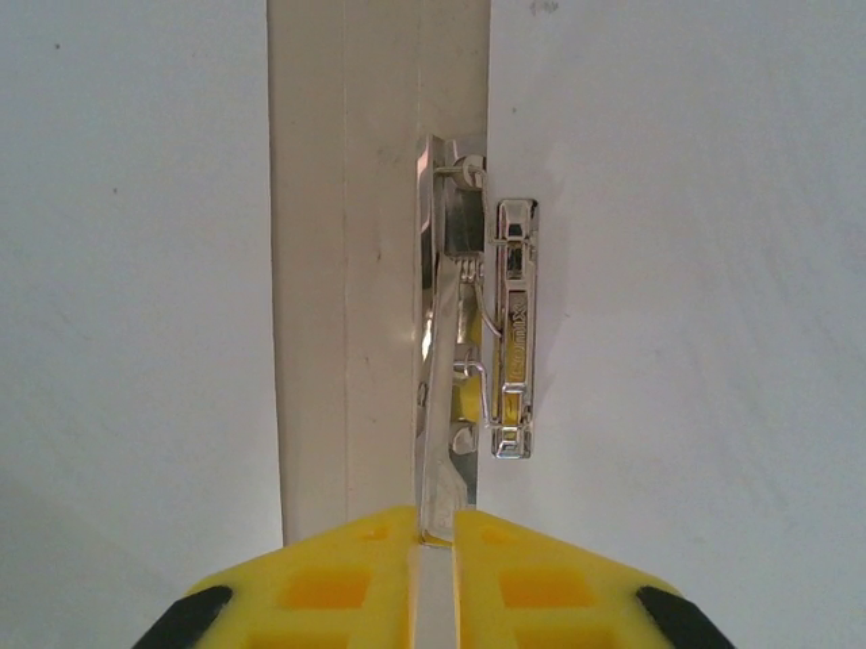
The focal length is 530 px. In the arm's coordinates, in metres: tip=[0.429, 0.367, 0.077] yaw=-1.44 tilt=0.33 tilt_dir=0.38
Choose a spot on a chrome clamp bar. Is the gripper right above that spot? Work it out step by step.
Chrome clamp bar: at (516, 325)
Where the gripper would land: (454, 436)
Offset right in the image ≈ 0.016 m
Offset up in the image ≈ 0.031 m
Image right, in the arm's axes = (cos(yaw), sin(yaw)) = (cos(-1.44), sin(-1.44)) = (0.130, -0.991)
Image up, in the arm's axes = (-sin(yaw), cos(yaw)) = (0.991, 0.130)
Move = offset right × image right + offset up × image up = 0.016 × (0.130, -0.991) + 0.031 × (0.991, 0.130) = (0.033, -0.012) m
New position = tip + move = (0.429, 0.367) + (0.033, -0.012) = (0.462, 0.355) m
Length of the move = √(0.033² + (-0.012)²) = 0.035 m
Lined up (within 0.02 m)? 0.035 ≥ 0.02, so no
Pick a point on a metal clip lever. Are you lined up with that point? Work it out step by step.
Metal clip lever: at (444, 338)
Where the gripper would land: (454, 436)
Offset right in the image ≈ -0.002 m
Offset up in the image ≈ 0.028 m
Image right, in the arm's axes = (cos(yaw), sin(yaw)) = (cos(-1.44), sin(-1.44)) = (0.130, -0.991)
Image up, in the arm's axes = (-sin(yaw), cos(yaw)) = (0.991, 0.130)
Move = offset right × image right + offset up × image up = -0.002 × (0.130, -0.991) + 0.028 × (0.991, 0.130) = (0.027, 0.006) m
New position = tip + move = (0.429, 0.367) + (0.027, 0.006) = (0.456, 0.373) m
Length of the move = √(0.027² + 0.006²) = 0.028 m
Lined up (within 0.02 m)? 0.028 ≥ 0.02, so no
